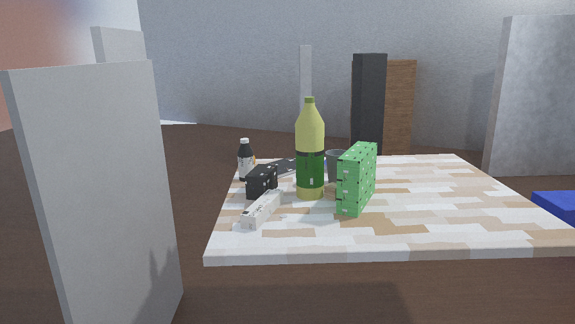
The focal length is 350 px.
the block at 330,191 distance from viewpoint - 3.5 ft
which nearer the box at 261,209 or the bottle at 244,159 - the box
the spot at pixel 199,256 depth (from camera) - 6.7 ft
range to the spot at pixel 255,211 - 3.1 ft
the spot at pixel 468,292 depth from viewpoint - 5.5 ft
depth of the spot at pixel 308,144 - 3.4 ft
